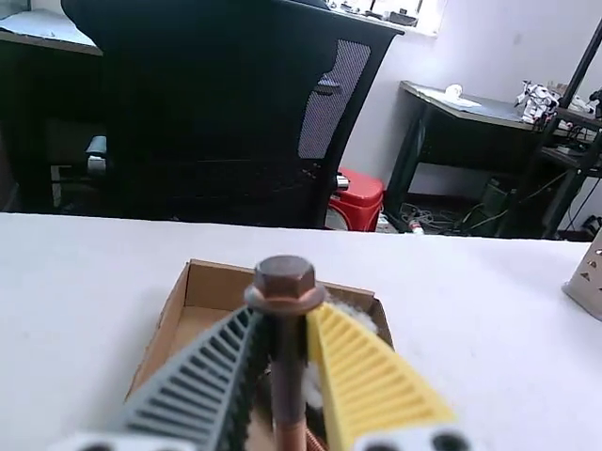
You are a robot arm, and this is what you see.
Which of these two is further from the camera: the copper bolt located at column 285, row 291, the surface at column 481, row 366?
Probably the surface at column 481, row 366.
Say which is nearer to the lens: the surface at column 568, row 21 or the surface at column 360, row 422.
The surface at column 360, row 422 sits closer.
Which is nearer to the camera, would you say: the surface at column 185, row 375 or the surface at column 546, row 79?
The surface at column 185, row 375 is nearer the lens.
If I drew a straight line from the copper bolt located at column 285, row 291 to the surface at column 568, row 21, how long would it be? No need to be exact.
99 in
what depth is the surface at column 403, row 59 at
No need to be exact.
About 77 in from the camera.
